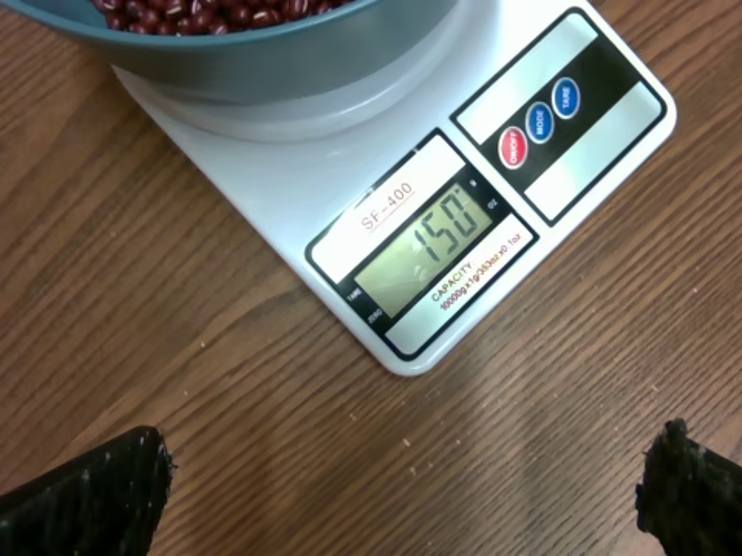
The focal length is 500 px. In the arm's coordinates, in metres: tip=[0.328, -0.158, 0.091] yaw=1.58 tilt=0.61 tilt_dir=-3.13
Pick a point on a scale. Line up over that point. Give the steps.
Scale: pixel (415, 179)
Where the gripper would land: (413, 407)
Gap right in the image ≈ 0.000 m
Gap up in the image ≈ 0.082 m
Image right, in the arm's axes = (cos(yaw), sin(yaw)) = (cos(1.58), sin(1.58)) = (-0.009, 1.000)
Image up, in the arm's axes = (-sin(yaw), cos(yaw)) = (-1.000, -0.009)
Move = gap right × image right + gap up × image up = 0.000 × (-0.009, 1.000) + 0.082 × (-1.000, -0.009) = (-0.082, -0.001) m
New position = tip + move = (0.328, -0.158) + (-0.082, -0.001) = (0.246, -0.159) m
Distance to move = √((-0.082)² + (-0.001)²) = 0.082 m
Lined up before moving (within 0.02 m)? 0.082 ≥ 0.02, so no
